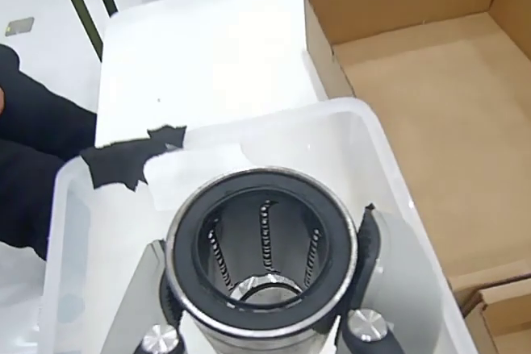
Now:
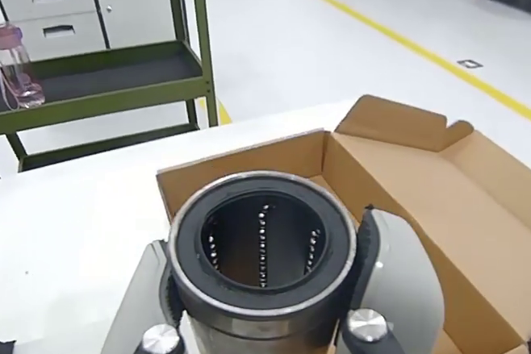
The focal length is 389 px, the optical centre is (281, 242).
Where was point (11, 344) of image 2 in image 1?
[182, 130]
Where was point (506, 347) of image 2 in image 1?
out of view
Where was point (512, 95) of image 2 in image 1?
out of view
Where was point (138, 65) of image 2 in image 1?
out of view
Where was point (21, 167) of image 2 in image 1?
hidden
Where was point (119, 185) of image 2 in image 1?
[246, 18]
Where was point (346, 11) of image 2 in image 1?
out of view
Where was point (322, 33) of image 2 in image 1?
out of view
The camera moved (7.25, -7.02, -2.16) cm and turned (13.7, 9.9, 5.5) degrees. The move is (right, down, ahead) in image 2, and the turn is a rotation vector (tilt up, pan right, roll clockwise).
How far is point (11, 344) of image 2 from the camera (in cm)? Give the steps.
Match in image 1: (182, 130)
Lens distortion: too large to triangulate
Depth by eye ≈ 24.6 cm
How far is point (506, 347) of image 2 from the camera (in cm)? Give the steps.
Match in image 1: out of view, so can't triangulate
Depth by eye ≈ 28.6 cm
